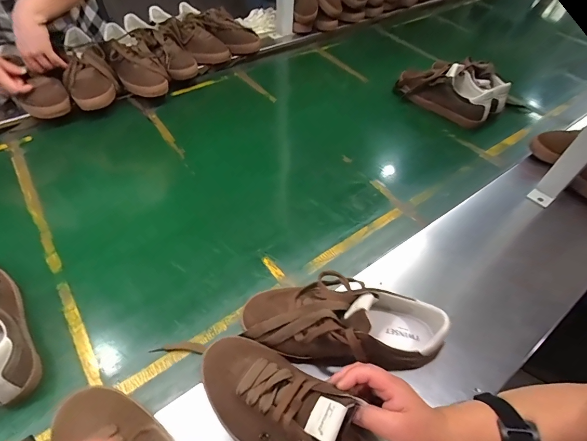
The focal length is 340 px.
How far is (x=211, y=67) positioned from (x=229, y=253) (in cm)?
64.1

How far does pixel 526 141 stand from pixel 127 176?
3.727ft

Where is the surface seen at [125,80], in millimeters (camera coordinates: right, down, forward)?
(-420, -349, 845)

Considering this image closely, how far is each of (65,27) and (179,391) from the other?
909 mm

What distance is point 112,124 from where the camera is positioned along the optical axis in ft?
3.199

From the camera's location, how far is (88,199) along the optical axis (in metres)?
1.118

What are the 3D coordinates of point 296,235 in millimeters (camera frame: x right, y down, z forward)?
(6, 29, 637)

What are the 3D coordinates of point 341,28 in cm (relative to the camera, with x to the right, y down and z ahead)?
(16.0, -64.4, 113.4)

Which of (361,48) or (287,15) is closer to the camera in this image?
(287,15)

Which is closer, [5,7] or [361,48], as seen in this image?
[5,7]

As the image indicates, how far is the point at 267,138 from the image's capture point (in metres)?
1.173

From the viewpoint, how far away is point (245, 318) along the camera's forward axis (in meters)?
0.458

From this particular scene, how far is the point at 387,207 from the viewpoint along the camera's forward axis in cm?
67.6

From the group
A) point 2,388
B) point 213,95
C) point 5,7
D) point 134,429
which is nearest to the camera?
point 134,429

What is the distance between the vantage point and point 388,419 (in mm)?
341

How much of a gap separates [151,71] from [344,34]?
67.1 centimetres

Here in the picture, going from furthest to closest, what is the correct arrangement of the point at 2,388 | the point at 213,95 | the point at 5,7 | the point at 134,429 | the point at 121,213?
the point at 121,213
the point at 213,95
the point at 5,7
the point at 2,388
the point at 134,429

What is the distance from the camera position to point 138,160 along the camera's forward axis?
108.8 cm

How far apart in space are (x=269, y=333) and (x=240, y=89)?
813 mm

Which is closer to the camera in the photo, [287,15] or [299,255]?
[299,255]

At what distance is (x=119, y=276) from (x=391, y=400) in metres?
1.154

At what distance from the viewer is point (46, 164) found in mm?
1006

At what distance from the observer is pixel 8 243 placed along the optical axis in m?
0.727
